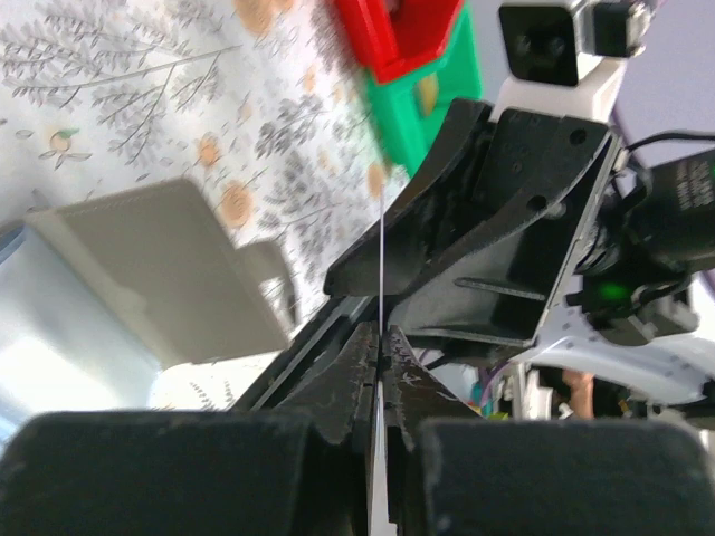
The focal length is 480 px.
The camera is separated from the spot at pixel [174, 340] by 0.25 m.
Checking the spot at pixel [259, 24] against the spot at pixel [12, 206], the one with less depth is the spot at pixel [12, 206].
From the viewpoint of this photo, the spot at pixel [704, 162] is 0.23 m away.
